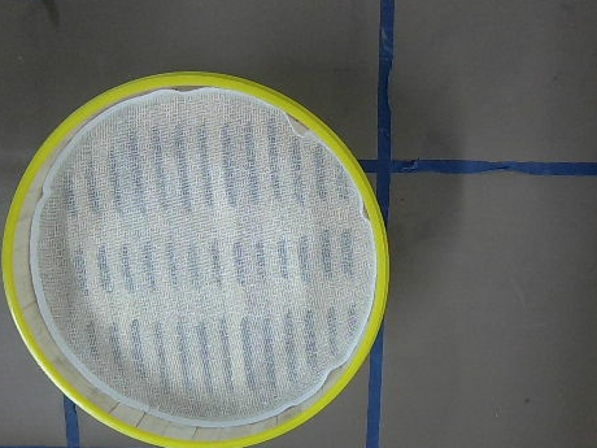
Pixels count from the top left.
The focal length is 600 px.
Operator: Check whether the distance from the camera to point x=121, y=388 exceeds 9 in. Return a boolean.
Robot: true
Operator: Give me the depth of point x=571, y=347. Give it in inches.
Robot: 18.1 in
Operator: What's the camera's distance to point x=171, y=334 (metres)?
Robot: 0.388 m
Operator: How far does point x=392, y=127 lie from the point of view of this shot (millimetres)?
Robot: 443 mm
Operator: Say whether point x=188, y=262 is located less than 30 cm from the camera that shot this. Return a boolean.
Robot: false
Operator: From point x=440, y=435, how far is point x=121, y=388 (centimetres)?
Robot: 25.5 cm
